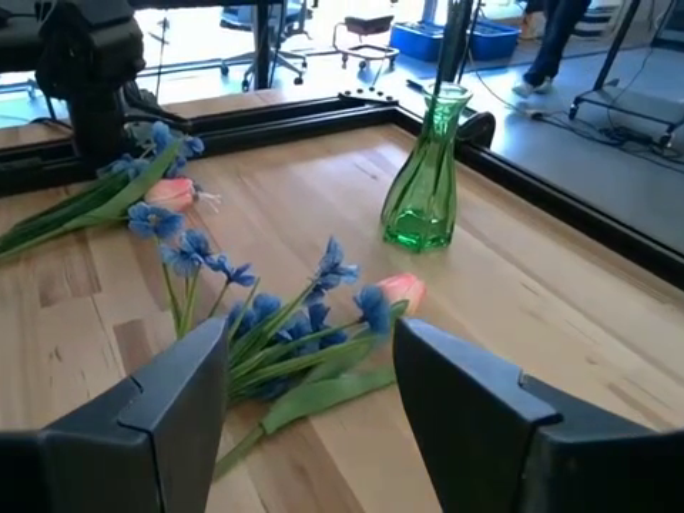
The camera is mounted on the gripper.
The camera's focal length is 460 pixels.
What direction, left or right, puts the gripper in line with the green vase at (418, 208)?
Right.
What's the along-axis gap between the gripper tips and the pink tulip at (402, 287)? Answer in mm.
Approx. 189 mm.
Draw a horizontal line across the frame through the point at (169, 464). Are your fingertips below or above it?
Above.
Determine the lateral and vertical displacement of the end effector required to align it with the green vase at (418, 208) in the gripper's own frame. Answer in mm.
109 mm right / 42 mm down.
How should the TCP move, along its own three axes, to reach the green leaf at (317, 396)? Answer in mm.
14 mm right / 112 mm down / 125 mm forward.
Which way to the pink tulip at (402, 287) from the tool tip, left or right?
Right.
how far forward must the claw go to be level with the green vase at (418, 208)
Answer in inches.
Approx. 11.0 in.
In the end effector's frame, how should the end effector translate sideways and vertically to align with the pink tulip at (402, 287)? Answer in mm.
75 mm right / 72 mm down.
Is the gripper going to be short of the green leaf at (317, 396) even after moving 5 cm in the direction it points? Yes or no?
Yes.
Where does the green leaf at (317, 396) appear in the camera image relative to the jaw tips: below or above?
Below.
